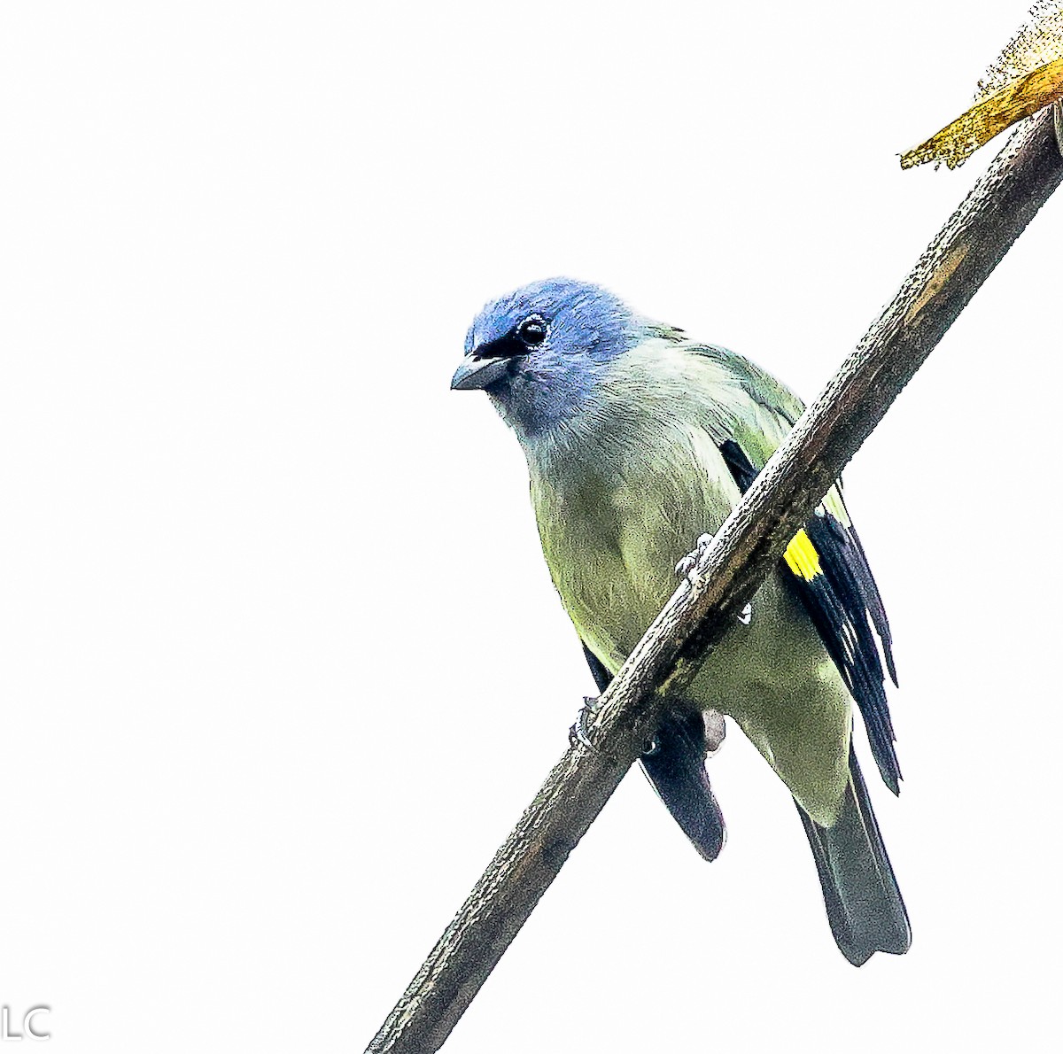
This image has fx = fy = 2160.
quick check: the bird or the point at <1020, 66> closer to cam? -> The point at <1020, 66>.
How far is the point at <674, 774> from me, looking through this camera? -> 34.6 centimetres.
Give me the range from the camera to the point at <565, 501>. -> 33.2 centimetres.
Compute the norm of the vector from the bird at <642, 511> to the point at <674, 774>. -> 4.7 centimetres.
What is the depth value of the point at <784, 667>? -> 33.9 centimetres.
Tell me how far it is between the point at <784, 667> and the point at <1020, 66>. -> 12.9 centimetres.
